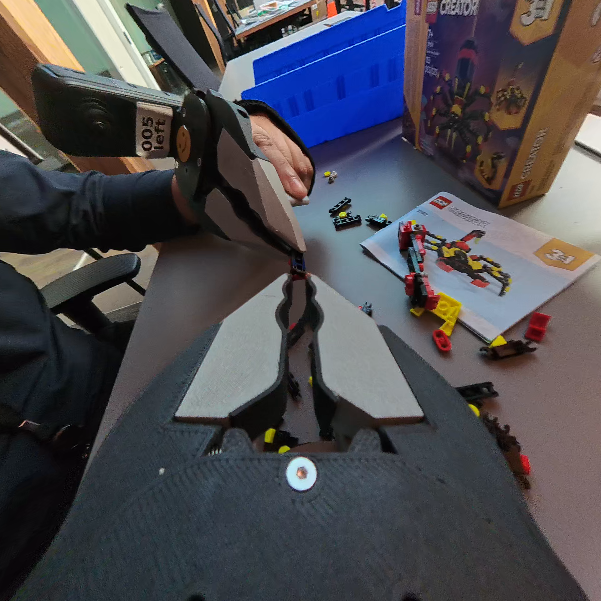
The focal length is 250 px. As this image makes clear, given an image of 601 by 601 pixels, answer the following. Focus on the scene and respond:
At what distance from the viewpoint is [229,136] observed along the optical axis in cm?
16.7

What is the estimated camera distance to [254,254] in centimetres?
29.2

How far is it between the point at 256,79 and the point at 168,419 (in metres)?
0.633

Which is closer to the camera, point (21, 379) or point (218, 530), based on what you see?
point (218, 530)

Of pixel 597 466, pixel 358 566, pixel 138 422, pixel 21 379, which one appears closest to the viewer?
pixel 358 566

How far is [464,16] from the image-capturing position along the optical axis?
194 mm

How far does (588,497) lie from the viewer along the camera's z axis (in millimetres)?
114

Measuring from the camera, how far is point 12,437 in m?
0.257

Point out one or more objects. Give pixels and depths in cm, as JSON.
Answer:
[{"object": "instruction booklet", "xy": [520, 260], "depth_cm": 19.1}, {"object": "grey table", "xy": [374, 169], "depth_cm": 32.6}, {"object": "blue bin", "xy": [325, 88], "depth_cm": 35.1}]

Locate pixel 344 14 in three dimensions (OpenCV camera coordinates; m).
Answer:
(0.229, -1.490, 1.313)

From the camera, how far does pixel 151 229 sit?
0.348 m

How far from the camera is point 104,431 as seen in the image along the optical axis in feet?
0.680

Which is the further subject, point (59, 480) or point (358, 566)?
point (59, 480)

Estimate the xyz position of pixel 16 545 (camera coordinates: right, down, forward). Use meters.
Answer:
(-0.283, 0.244, 0.251)

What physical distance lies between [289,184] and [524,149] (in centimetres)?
17.7

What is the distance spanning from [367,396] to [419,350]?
123 mm

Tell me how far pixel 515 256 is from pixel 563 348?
0.249 feet

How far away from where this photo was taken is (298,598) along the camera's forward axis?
0.119 ft
